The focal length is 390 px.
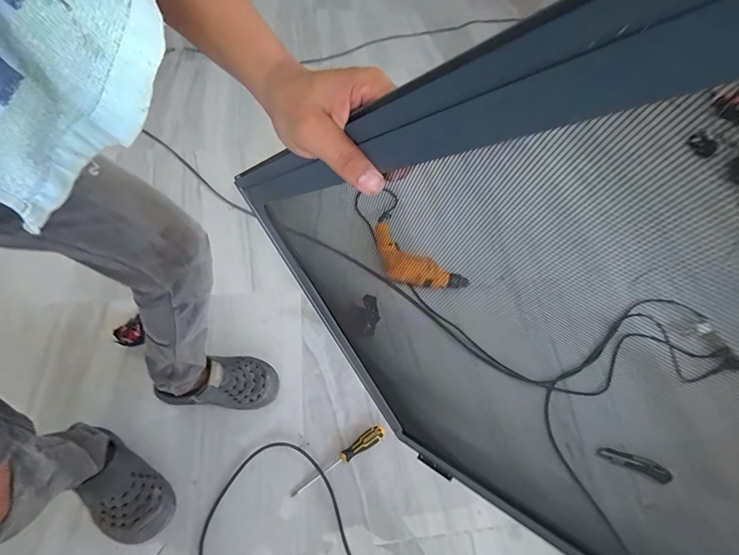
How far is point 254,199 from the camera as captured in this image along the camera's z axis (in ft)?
1.58

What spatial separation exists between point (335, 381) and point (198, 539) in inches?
15.92

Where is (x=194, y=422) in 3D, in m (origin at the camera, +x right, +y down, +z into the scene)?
(-0.395, 0.327, 0.880)

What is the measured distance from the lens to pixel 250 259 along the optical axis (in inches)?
44.84

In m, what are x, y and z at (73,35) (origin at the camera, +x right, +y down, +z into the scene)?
(-0.145, -0.118, 0.190)

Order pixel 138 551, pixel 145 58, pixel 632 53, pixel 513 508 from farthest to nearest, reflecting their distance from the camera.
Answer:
pixel 138 551 → pixel 513 508 → pixel 145 58 → pixel 632 53

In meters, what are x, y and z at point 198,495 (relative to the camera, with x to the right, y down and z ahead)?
(-0.346, 0.441, 0.787)

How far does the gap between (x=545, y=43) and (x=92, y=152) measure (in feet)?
0.97

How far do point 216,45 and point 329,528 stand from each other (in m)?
0.83

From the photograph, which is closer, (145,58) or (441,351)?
(145,58)

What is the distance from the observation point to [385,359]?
0.99 m

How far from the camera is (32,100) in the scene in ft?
0.76

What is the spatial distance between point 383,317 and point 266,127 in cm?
76.3

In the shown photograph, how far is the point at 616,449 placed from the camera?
35.27 inches

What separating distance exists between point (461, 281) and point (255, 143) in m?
0.84

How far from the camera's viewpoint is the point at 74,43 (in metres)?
0.19

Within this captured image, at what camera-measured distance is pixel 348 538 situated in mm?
767

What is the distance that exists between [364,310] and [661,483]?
767mm

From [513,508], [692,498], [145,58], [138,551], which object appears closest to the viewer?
[145,58]

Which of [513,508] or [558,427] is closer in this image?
[513,508]

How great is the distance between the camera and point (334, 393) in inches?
36.61

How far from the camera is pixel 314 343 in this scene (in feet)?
3.26
